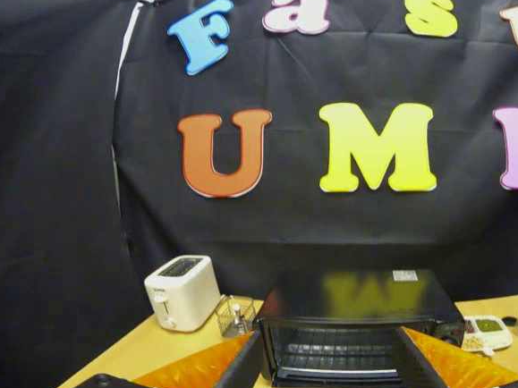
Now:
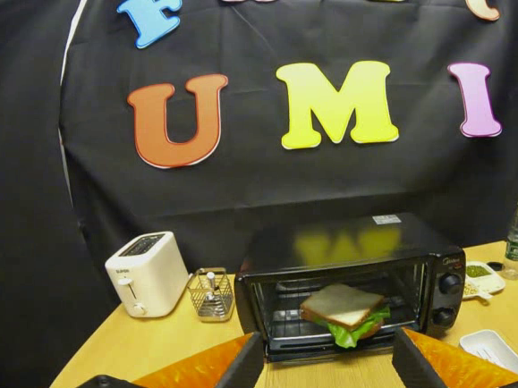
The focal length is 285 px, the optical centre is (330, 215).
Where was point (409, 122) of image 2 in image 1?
[448, 171]
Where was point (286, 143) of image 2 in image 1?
[324, 185]
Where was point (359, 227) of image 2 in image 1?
[383, 277]
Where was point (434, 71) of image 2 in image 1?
[478, 117]
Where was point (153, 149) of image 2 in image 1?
[199, 177]
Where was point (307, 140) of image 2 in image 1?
[345, 184]
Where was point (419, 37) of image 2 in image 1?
[464, 78]
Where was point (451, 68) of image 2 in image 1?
[496, 113]
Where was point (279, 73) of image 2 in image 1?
[322, 113]
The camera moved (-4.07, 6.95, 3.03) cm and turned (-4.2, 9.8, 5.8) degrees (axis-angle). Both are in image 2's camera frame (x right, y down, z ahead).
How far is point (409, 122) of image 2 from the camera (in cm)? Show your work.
Same point in image 1: (448, 171)
Lens distortion: too large to triangulate
Depth ≈ 72.9 cm
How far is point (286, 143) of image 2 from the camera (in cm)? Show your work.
Same point in image 1: (324, 185)
Lens distortion: too large to triangulate
Depth ≈ 70.6 cm
